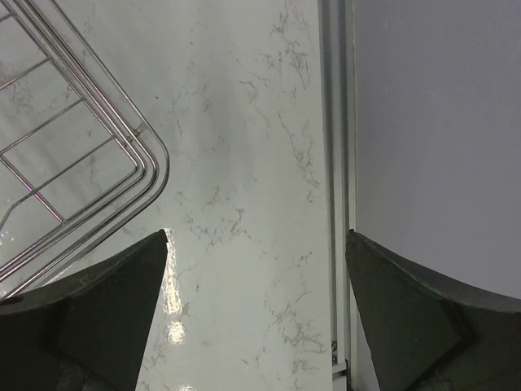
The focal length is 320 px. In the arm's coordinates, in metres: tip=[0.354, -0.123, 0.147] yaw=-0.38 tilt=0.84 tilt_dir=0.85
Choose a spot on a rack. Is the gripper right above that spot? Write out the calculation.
Rack: pixel (155, 155)
Where the gripper would land: (202, 208)
Error right in the image ≈ -0.037 m
Error up in the image ≈ 0.043 m
Image right, in the arm's axes = (cos(yaw), sin(yaw)) = (cos(-0.38), sin(-0.38)) = (0.929, -0.371)
Image up, in the arm's axes = (-sin(yaw), cos(yaw)) = (0.371, 0.929)
Move = error right × image right + error up × image up = -0.037 × (0.929, -0.371) + 0.043 × (0.371, 0.929) = (-0.018, 0.054) m
Goal = tip + move = (0.354, -0.123) + (-0.018, 0.054) = (0.336, -0.069) m
Distance to move = √((-0.018)² + 0.054²) = 0.057 m
Lined up (within 0.02 m)? 0.057 ≥ 0.02, so no
